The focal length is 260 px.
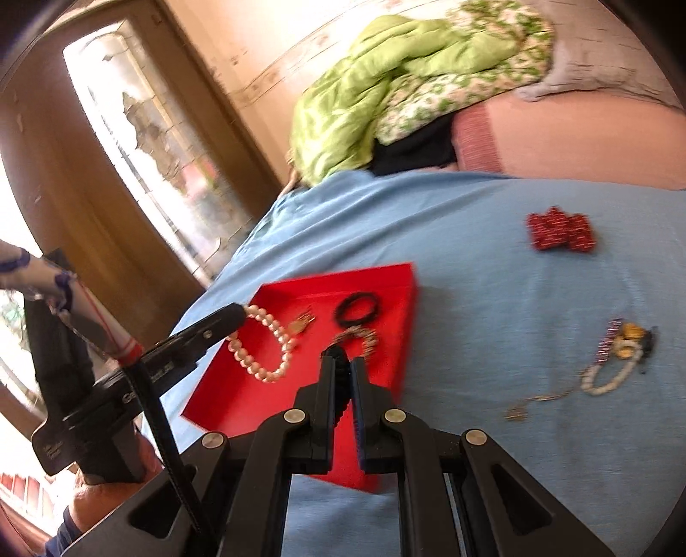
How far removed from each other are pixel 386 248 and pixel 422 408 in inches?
10.16

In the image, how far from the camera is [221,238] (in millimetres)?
1004

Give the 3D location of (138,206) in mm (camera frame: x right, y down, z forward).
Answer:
(-721, -319, 705)

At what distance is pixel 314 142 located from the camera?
639 mm

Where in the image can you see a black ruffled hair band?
(341, 377)

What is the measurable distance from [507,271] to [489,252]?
4.3 cm

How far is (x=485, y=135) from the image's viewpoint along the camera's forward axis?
0.415 m

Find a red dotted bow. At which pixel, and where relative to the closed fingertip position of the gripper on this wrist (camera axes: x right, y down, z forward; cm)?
(560, 234), offset (25.5, -10.7, 8.9)

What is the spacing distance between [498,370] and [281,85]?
120.2cm

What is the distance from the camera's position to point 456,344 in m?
0.229

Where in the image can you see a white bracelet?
[618,360]

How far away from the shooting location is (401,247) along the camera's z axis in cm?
38.1

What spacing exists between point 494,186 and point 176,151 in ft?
3.537

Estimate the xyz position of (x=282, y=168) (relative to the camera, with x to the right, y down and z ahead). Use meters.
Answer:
(-0.275, -0.618, 1.157)

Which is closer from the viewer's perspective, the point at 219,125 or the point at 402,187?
the point at 402,187

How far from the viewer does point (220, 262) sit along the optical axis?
100.9 centimetres

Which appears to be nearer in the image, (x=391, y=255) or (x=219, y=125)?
(x=391, y=255)

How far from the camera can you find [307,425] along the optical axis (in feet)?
0.243

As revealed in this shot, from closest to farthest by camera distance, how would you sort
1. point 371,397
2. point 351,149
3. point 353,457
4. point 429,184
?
point 371,397
point 353,457
point 429,184
point 351,149

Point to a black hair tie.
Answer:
(358, 312)

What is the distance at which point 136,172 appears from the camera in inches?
26.71

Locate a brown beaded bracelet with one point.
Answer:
(358, 332)
